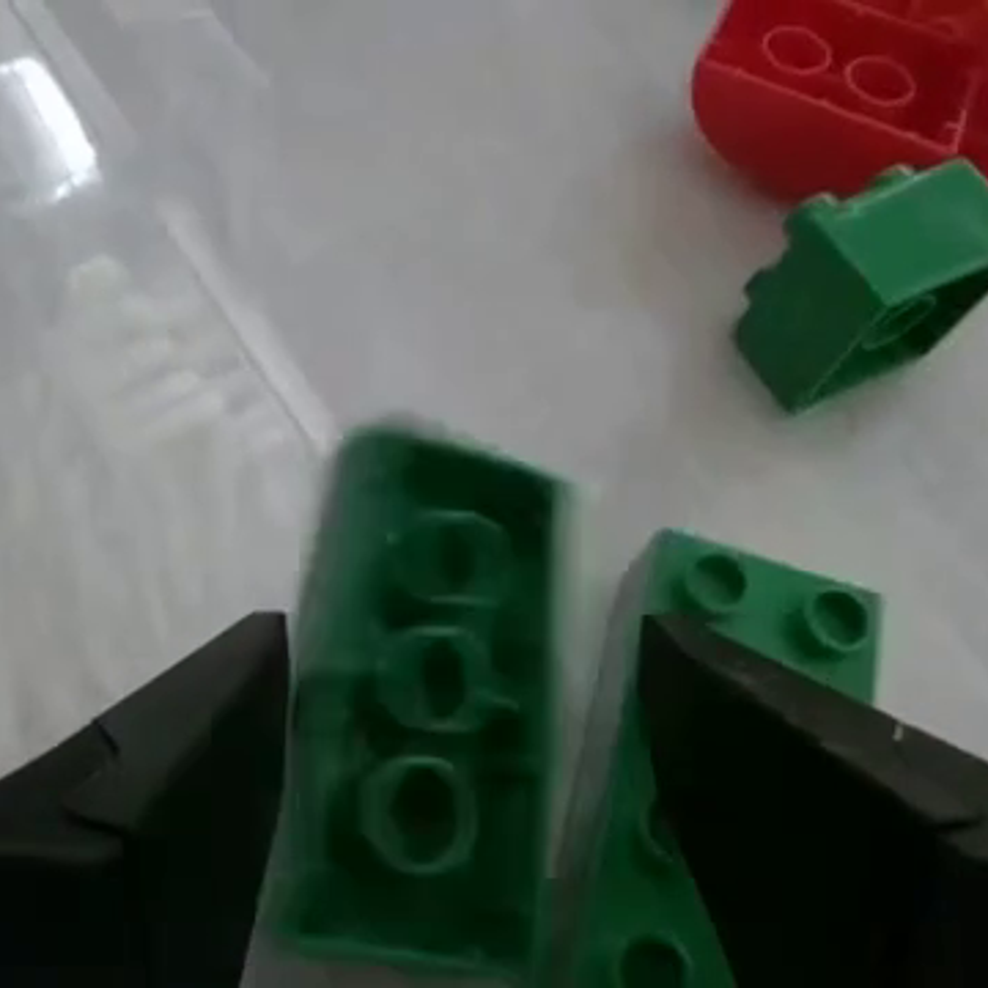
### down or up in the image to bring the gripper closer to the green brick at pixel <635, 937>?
Down.

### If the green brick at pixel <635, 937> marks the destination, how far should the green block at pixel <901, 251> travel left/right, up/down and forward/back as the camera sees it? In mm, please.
Left by 49 millimetres / down by 87 millimetres / back by 31 millimetres.

